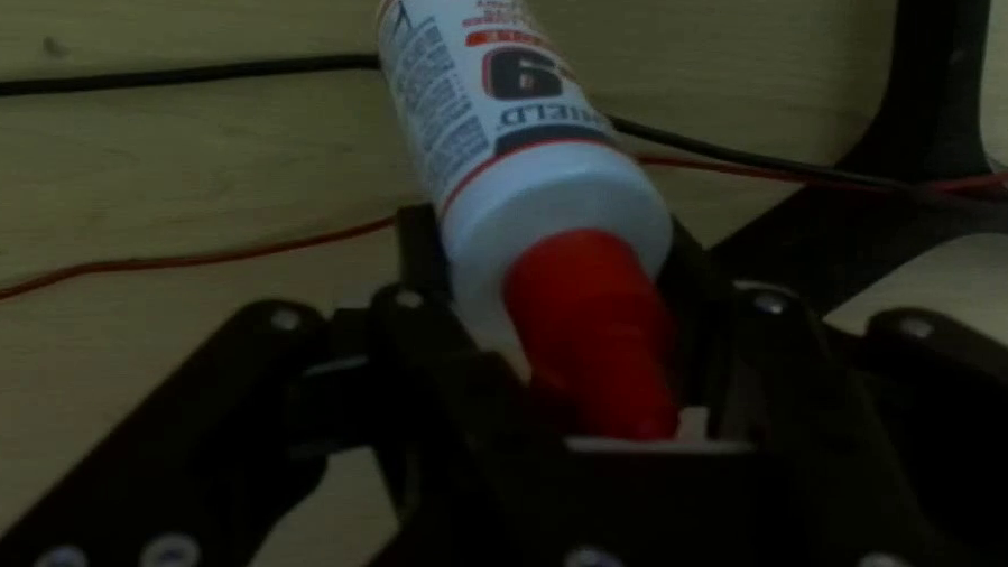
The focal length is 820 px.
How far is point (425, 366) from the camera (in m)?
0.101
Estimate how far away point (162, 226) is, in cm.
29.4
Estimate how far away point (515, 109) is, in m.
0.155
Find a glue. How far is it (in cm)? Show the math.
Position in the image: (548, 204)
Endpoints: (442, 231), (639, 170)
Apparent size = sqrt((639 - 442)**2 + (231 - 170)**2) = 206 px
Physical size ~ 3.6 cm
Distance = focal length * physical size / apparent size = 820 * 3.6 / 206 = 14.3 cm
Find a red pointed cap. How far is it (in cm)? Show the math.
Position in the image: (589, 313)
Endpoints: (532, 364), (668, 316)
Apparent size = sqrt((668 - 532)**2 + (364 - 316)**2) = 144 px
Physical size ~ 2.4 cm
Distance = focal length * physical size / apparent size = 820 * 2.4 / 144 = 13.7 cm
